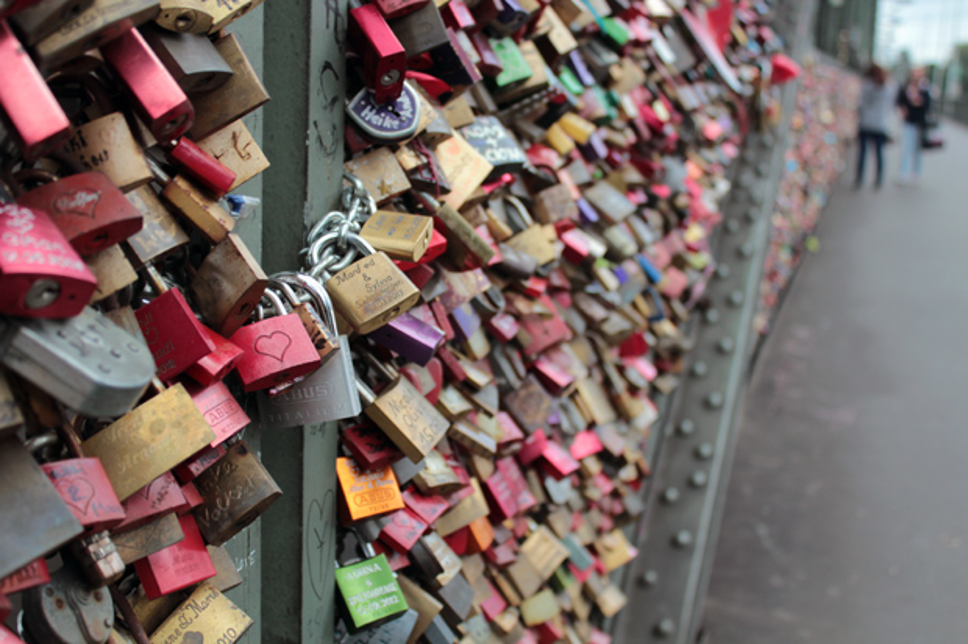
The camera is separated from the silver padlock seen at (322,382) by 682 millimeters.
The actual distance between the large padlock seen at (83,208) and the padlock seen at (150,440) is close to 114 millimeters.
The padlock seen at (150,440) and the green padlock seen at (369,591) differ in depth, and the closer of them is the padlock.
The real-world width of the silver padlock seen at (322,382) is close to 51 millimeters.
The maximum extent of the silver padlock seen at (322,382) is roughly 72 millimeters.
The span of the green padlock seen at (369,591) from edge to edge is 50 millimeters.
